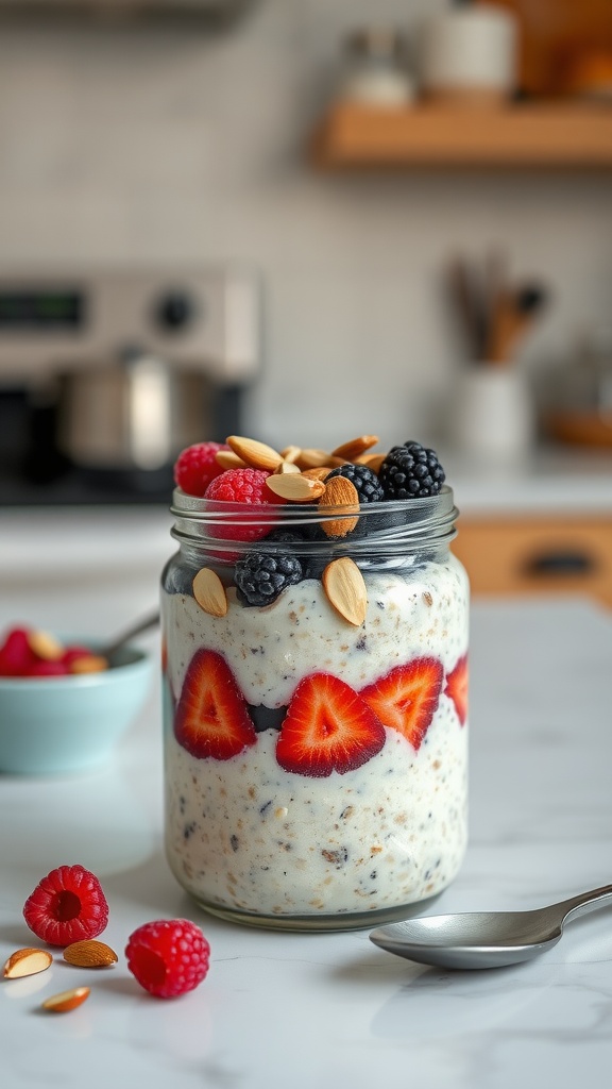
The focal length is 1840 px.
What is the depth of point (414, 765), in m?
0.483
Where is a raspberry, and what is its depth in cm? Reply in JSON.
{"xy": [67, 906], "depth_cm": 48.1}
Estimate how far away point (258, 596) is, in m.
0.468
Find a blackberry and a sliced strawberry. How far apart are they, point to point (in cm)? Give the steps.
Blackberry: pixel (268, 571), depth ≈ 46.7 cm
Sliced strawberry: pixel (213, 710), depth ≈ 48.2 cm
Offset in the image plane ≈ 3.9 cm
Depth offset = 48.2 - 46.7 = 1.5 cm
Straight-line distance = √(offset in the image plane² + depth offset²) = √(3.9² + 1.5²) = 4.2 cm
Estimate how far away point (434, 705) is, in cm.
48.6
